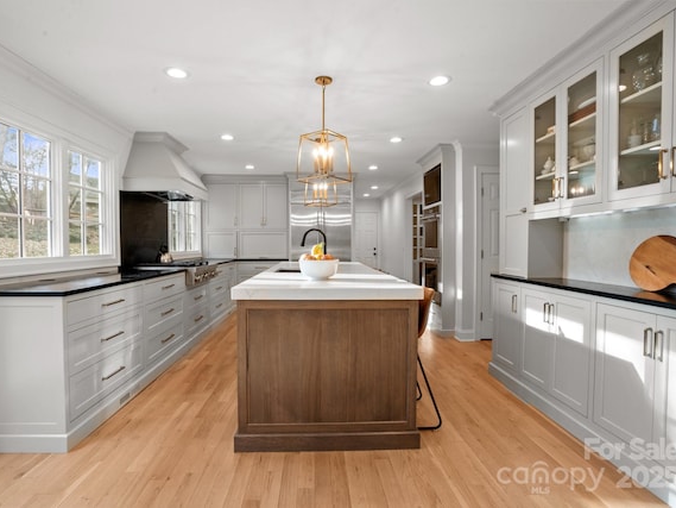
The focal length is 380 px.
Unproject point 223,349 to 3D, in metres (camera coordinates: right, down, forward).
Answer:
(-1.27, 1.05, 4.12)

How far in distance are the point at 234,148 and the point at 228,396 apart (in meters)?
3.10

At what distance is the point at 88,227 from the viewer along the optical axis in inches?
133

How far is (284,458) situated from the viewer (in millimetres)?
2002

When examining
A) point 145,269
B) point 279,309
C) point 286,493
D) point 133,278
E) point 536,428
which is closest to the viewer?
point 286,493

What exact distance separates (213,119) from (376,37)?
2014mm

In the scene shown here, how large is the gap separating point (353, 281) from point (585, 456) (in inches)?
62.3

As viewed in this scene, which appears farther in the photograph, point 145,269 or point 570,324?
point 145,269

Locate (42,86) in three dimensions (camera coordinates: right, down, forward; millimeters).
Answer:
(-2121, -1199, 2622)

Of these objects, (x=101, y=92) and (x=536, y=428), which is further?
(x=101, y=92)

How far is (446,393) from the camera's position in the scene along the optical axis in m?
2.96

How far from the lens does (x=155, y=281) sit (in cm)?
324

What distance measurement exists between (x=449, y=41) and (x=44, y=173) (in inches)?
120

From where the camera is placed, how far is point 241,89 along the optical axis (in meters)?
2.93

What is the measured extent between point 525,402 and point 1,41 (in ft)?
13.6

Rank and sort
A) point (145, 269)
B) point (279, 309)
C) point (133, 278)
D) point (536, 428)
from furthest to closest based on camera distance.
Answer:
point (145, 269) > point (133, 278) > point (536, 428) > point (279, 309)

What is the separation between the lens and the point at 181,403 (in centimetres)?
271

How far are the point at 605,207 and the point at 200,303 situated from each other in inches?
158

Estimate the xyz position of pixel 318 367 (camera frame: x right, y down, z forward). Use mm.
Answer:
(-108, 625, 2076)

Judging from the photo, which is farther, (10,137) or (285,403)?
(10,137)

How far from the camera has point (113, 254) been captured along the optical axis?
12.1 feet

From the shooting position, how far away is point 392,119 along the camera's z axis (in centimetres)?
367

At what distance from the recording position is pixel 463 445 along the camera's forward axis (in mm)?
2178
